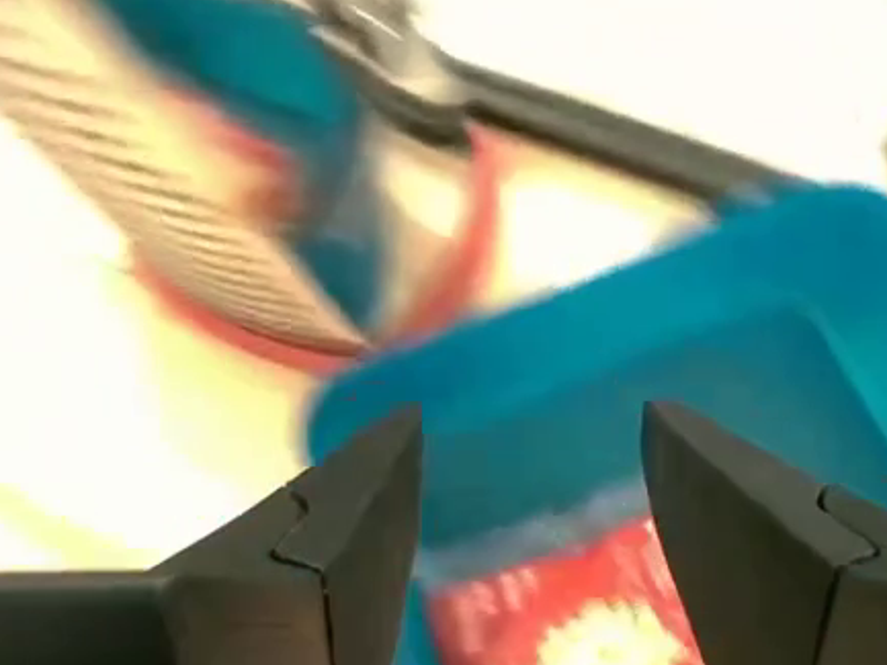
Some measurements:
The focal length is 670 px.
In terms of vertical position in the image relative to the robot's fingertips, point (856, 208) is further up.
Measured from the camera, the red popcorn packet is 193 mm away.
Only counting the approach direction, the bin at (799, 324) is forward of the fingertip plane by 134 mm.
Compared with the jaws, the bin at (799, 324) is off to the right.
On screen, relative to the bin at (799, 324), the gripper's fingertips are lower.
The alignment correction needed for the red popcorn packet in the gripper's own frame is 11 mm to the right and 95 mm down.
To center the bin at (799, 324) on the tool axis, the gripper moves 105 mm to the right and 31 mm down.
